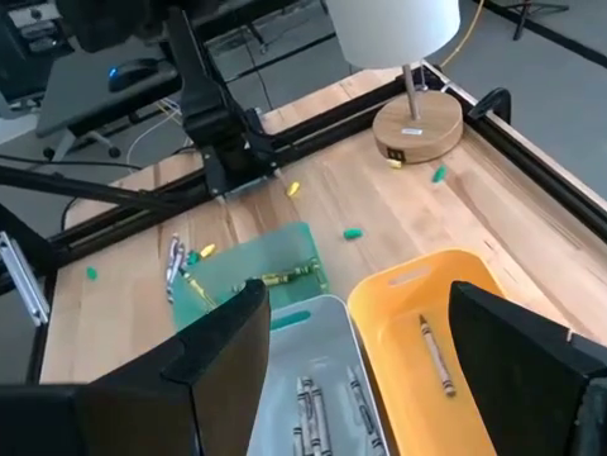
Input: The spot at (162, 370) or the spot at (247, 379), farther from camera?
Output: I think the spot at (247, 379).
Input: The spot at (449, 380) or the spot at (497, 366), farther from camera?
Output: I think the spot at (449, 380).
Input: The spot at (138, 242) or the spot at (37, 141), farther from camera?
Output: I think the spot at (37, 141).
